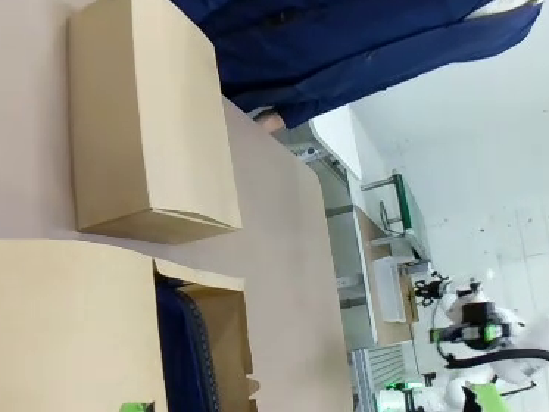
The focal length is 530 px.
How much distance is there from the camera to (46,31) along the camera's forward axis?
0.495 metres

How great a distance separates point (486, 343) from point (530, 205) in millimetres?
2714

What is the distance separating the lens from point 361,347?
2260mm

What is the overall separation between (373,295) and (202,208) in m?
1.849

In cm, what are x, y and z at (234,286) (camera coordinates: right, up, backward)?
(-4.4, -8.9, -58.7)

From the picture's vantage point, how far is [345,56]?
0.868 m

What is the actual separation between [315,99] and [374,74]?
129 mm

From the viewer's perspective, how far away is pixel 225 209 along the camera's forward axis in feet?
1.896

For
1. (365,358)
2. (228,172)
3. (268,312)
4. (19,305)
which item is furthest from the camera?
(365,358)

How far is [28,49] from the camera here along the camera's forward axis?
0.464 meters

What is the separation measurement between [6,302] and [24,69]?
0.251 m

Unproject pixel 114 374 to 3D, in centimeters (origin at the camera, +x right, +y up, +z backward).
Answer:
(-11.6, -11.9, -35.9)

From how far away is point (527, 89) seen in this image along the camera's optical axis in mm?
3056

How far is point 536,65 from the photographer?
9.375 ft

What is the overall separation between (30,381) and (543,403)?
3264 millimetres

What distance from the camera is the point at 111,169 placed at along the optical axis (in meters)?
0.462

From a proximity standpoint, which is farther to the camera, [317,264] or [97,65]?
[317,264]

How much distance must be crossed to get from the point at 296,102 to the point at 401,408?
5.928ft

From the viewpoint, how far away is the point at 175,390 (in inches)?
17.51

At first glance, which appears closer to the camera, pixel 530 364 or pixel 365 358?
pixel 530 364

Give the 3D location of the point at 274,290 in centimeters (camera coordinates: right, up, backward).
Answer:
(0.0, -14.3, -89.6)

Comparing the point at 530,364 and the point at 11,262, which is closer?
the point at 11,262

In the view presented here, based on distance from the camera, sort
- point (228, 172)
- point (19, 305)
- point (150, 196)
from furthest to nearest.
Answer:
point (228, 172)
point (150, 196)
point (19, 305)
